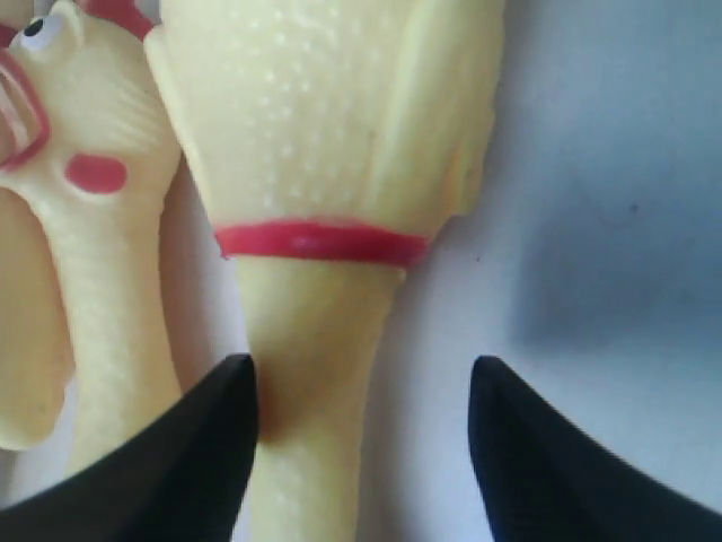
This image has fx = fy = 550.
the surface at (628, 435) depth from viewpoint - 13.5 centimeters
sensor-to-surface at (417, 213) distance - 11.6 centimeters
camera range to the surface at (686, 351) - 13.1 centimeters
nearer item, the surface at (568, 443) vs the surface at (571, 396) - the surface at (568, 443)
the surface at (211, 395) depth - 9.5 centimeters
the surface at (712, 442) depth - 12.8 centimeters
